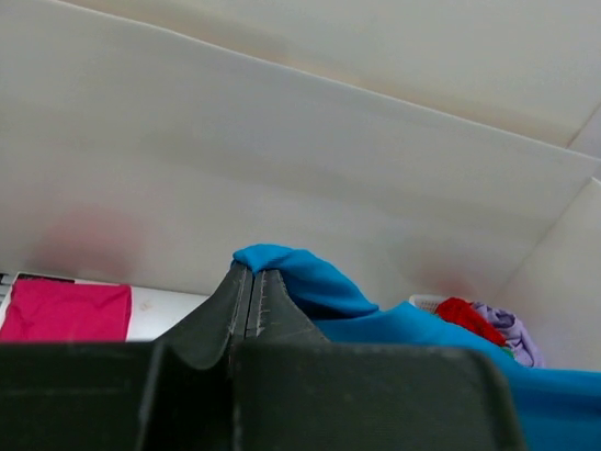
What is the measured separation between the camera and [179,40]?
2.150ft

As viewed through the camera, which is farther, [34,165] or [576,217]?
[576,217]

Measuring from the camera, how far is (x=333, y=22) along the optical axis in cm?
70.0

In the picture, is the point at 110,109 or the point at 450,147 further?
the point at 450,147

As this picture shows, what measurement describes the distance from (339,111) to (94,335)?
603 mm

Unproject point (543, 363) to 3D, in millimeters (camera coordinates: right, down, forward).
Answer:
(540, 308, 990)

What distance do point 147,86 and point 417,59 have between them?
1.529 feet

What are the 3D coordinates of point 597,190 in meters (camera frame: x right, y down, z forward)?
(0.663, -0.079, 0.999)

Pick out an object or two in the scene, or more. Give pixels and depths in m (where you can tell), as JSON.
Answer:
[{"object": "blue cloth", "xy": [292, 277]}, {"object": "folded magenta-pink t-shirt", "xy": [63, 309], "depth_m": 0.782}]

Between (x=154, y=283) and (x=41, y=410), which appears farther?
(x=154, y=283)

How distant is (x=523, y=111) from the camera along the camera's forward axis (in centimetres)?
86.7

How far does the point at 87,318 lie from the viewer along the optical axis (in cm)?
78.5

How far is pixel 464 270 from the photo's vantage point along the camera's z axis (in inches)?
42.51

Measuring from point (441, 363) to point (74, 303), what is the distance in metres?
0.898

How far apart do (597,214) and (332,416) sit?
3.877ft

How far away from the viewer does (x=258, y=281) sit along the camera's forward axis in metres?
0.120

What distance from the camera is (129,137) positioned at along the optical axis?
734mm

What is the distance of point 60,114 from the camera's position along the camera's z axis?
0.690 meters
